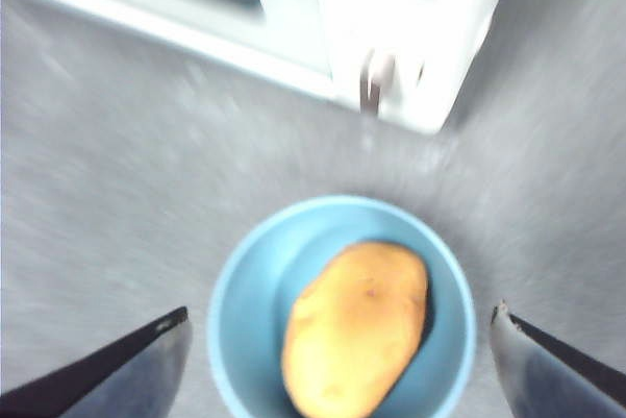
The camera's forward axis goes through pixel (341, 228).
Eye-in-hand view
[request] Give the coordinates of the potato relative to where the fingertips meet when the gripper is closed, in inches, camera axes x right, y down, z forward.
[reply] 0.3, 0.7, 3.2
